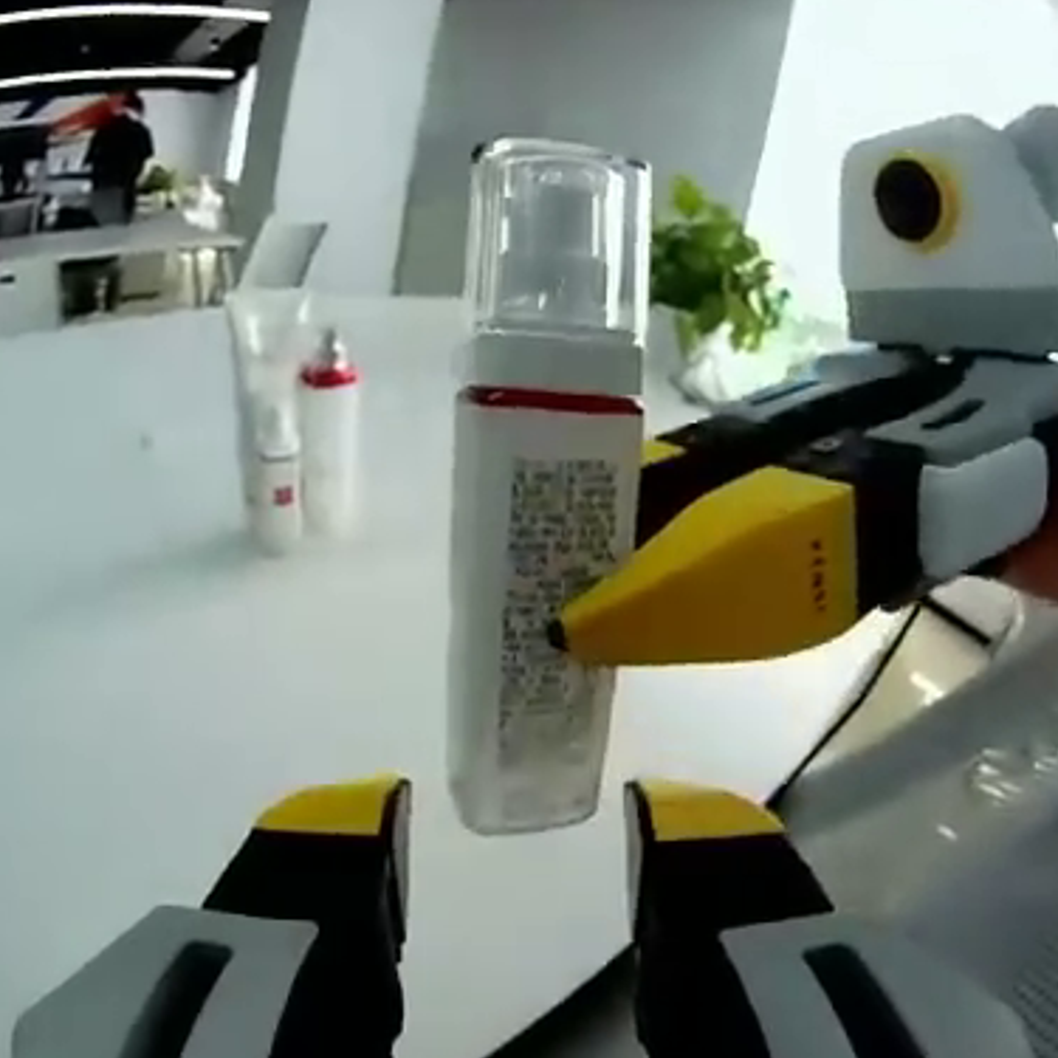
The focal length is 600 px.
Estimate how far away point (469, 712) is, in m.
0.092
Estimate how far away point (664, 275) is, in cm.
100.5
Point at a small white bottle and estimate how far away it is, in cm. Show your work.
Pixel: (557, 244)
Edges: (456, 484), (637, 489)
Size in the image = √((637 − 456)² + (489 − 484)²) = 181 px
True size ≈ 2.6 cm
Depth = focal length × true size / size in the image = 600 × 2.6 / 181 = 8.6 cm
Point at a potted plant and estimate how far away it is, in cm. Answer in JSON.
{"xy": [706, 266], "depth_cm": 97.1}
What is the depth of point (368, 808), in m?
0.090
